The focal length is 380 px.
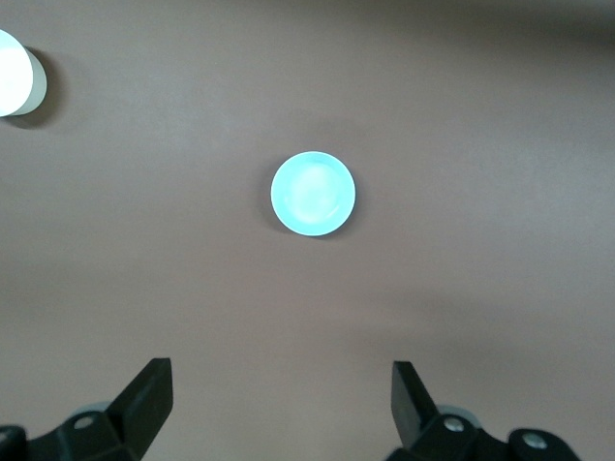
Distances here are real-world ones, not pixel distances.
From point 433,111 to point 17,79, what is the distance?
0.604 metres

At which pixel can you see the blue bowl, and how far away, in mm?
(314, 192), 573 mm

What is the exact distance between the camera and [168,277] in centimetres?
59.6

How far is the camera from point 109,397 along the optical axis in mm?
618

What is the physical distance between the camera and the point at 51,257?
1.957 feet

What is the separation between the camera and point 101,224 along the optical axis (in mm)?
590

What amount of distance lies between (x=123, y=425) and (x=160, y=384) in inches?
1.01

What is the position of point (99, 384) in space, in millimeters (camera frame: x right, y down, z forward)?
(-345, 256, 617)

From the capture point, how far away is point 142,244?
1.940ft

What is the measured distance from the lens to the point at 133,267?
59.5 cm

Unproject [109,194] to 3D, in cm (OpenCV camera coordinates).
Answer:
(-30.8, -5.7, 58.4)

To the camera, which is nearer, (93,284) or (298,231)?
(298,231)

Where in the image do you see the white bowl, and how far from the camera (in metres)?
(13,73), 0.534 metres

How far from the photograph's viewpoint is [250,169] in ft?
1.888

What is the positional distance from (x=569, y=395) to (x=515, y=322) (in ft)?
0.510

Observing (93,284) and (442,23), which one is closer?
(442,23)

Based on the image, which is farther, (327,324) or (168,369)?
(327,324)

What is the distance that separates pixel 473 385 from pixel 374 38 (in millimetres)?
565

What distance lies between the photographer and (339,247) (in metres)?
0.585
